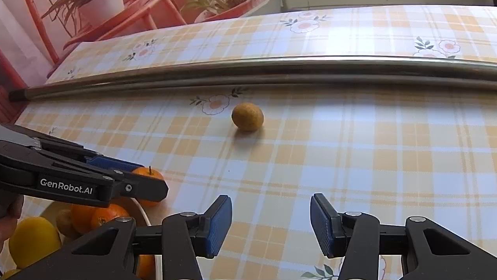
Grasp planning: width of the brown round fruit at pixel 247,117? Use millimeters. Roughly is fine.
30 millimeters
Estimate the distance between the camera and the lemon at pixel 35,240.
A. 192 millimeters
B. 306 millimeters
A. 192 millimeters
